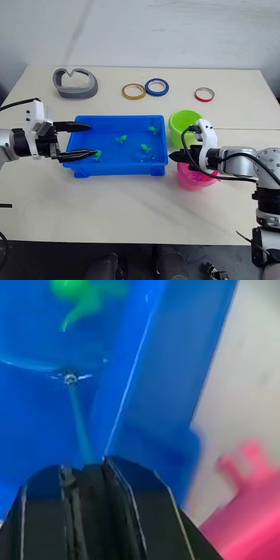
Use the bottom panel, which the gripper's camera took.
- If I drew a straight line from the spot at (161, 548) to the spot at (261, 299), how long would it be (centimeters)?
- 15.8 cm.
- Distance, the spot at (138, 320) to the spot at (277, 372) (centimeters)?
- 8.1 cm.
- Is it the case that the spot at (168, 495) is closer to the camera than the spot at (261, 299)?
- Yes.
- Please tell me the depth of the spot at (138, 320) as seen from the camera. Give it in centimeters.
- 13.1 cm.
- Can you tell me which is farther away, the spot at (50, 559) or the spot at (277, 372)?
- The spot at (277, 372).
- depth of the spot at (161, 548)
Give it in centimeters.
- 6.4 cm.
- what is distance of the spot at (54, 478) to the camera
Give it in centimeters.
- 7.6 cm.
